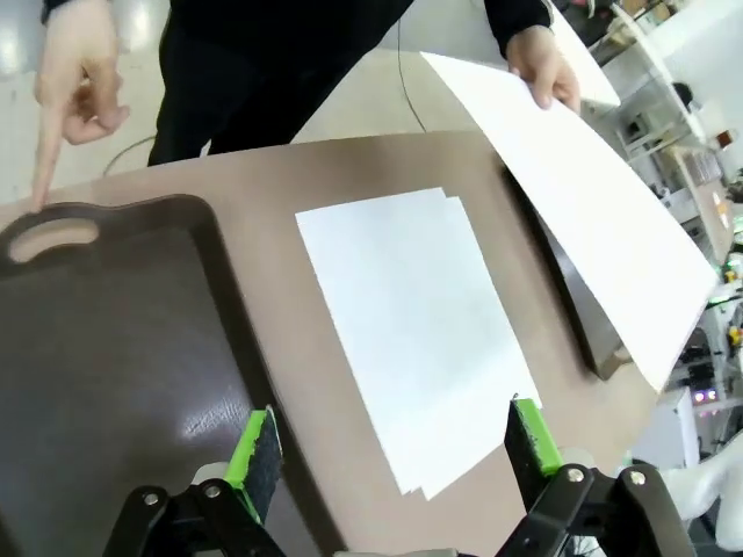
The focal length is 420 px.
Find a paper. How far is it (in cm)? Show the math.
Pixel: (437, 362)
Endpoints: (373, 199), (476, 463)
Apparent span = √((476 − 373)² + (463 − 199)²) = 283 px
Real span ≈ 32.2 cm
Distance = focal length × real span ÷ apparent span = 420 × 32.2 ÷ 283 = 47.8 cm
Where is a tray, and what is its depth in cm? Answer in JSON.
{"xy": [132, 366], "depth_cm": 29.2}
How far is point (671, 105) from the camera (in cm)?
294.9
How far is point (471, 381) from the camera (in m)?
0.468
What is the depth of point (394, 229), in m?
0.467
